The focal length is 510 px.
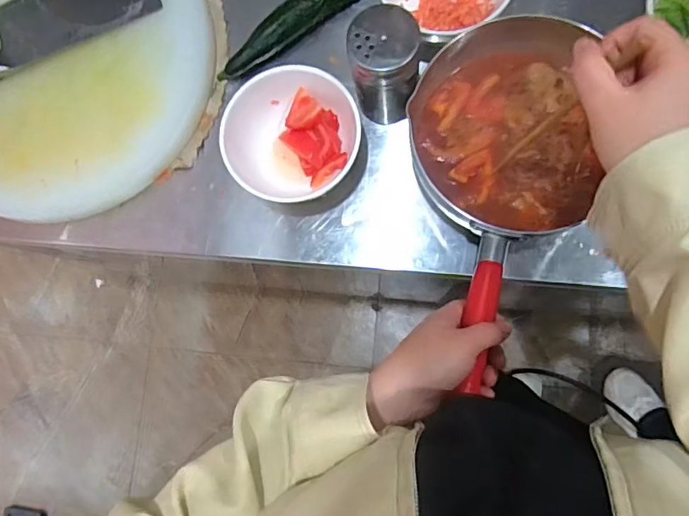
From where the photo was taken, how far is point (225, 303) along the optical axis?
1.383 metres

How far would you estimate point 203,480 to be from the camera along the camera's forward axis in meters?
0.323

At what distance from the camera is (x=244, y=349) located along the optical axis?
1.365 m

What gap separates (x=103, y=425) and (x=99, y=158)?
1.081 m

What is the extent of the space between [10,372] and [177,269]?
0.557 meters

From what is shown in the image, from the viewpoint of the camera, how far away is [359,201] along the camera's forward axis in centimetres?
54.6

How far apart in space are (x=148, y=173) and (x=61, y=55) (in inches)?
6.50

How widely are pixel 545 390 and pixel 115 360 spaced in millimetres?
1123

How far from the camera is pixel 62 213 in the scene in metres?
0.553

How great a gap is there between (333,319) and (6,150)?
0.912 meters

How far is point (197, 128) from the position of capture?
0.576m

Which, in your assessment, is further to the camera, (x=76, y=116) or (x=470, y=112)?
(x=76, y=116)

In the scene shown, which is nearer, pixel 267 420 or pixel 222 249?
pixel 267 420

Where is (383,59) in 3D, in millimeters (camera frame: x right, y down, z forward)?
(33, -173, 443)

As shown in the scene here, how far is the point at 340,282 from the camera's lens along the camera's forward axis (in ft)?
4.509

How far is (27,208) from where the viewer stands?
1.821ft

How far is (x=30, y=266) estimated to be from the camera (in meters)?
1.457

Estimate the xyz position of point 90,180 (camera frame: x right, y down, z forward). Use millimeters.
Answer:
(-280, -85, 561)

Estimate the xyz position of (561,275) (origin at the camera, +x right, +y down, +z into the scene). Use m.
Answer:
(0.218, 0.017, 0.511)

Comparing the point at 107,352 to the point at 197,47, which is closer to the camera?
the point at 197,47

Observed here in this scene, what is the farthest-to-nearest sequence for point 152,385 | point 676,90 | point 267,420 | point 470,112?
point 152,385 > point 470,112 > point 267,420 > point 676,90

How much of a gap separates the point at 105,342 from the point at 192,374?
26.5cm

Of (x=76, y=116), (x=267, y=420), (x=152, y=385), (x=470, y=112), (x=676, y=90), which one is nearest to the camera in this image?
(x=676, y=90)
